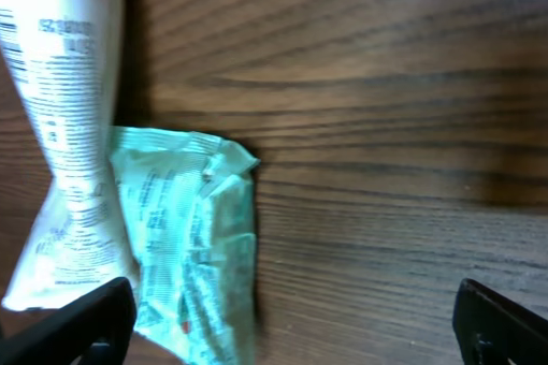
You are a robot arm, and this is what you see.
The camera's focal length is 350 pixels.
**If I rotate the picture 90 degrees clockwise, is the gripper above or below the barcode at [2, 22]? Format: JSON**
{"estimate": "below"}

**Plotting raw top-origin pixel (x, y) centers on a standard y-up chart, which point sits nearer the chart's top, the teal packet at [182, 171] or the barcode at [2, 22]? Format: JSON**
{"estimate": "the teal packet"}

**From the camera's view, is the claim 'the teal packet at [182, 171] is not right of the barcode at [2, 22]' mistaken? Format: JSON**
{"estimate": "yes"}

